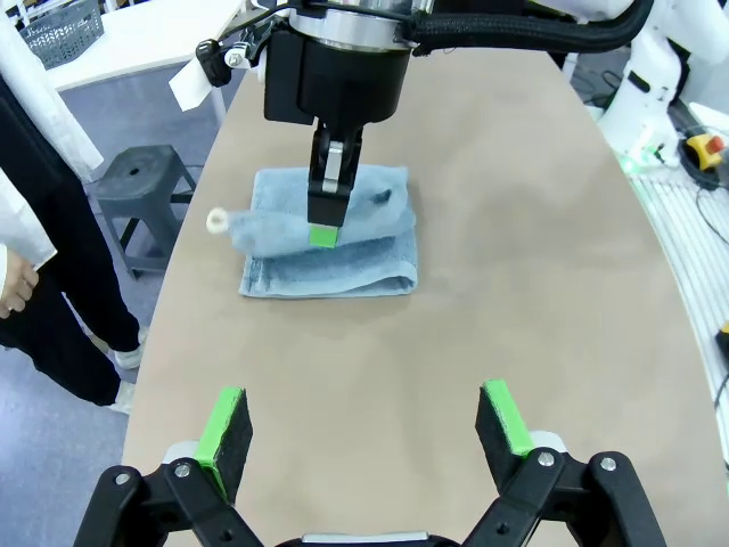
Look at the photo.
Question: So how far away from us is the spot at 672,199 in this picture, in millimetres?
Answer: Approx. 687 millimetres.

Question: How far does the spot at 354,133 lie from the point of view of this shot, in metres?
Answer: Approx. 0.257 metres.

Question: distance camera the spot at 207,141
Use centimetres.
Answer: Approx. 193.7 centimetres.

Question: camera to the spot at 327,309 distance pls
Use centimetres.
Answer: Approx. 39.0 centimetres.

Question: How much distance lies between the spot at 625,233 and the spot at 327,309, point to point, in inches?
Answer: Approx. 15.0 inches.

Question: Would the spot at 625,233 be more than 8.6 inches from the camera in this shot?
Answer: Yep.

